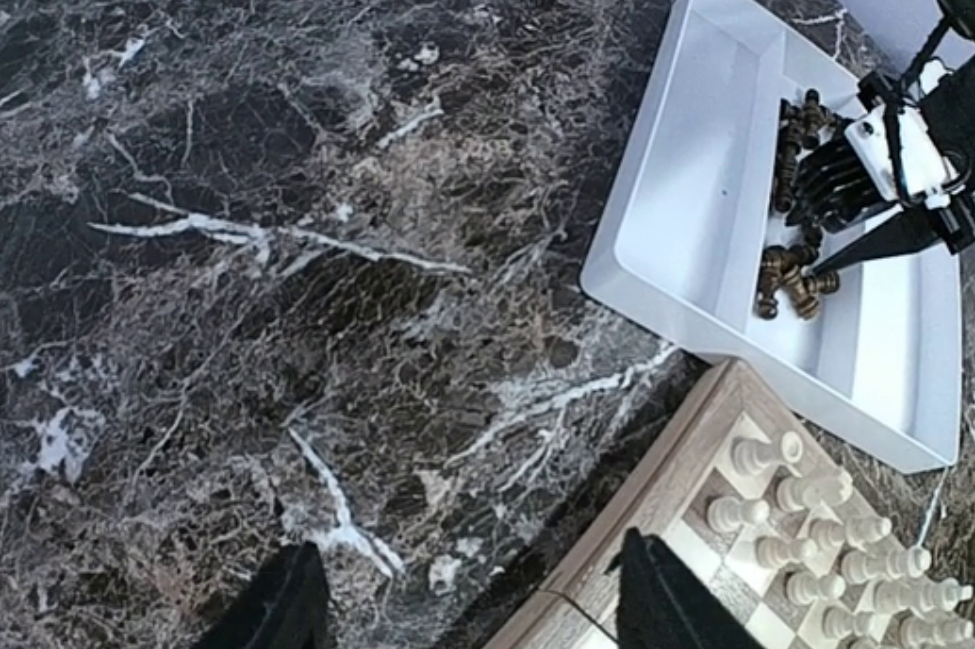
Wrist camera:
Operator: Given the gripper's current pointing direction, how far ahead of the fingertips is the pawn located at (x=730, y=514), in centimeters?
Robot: About 10.9 centimeters along the axis.
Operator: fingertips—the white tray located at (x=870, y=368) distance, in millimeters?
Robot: Around 356 millimeters, I'd say.
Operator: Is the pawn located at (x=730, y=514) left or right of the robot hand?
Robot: Right, no doubt.
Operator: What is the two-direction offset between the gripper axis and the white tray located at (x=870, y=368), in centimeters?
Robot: Go 25.3 centimeters to the right and 13.0 centimeters down.
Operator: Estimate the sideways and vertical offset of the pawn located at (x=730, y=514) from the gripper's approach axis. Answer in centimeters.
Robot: The in-plane displacement from the gripper axis to the pawn located at (x=730, y=514) amounts to 11.3 centimeters to the right and 12.1 centimeters down.
